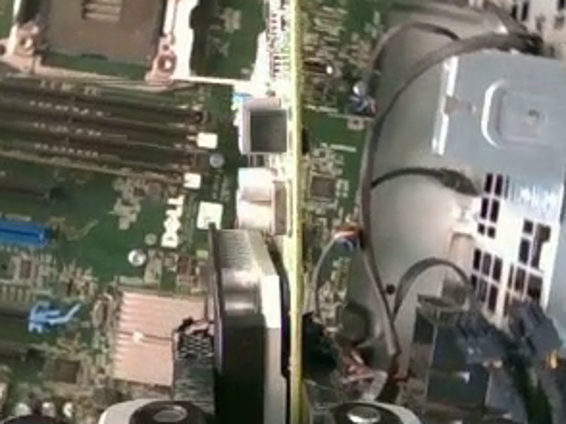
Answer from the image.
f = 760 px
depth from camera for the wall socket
This photo doesn't show any wall socket.
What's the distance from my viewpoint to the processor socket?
361mm or so.
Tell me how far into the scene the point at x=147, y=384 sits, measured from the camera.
Close to 384mm.
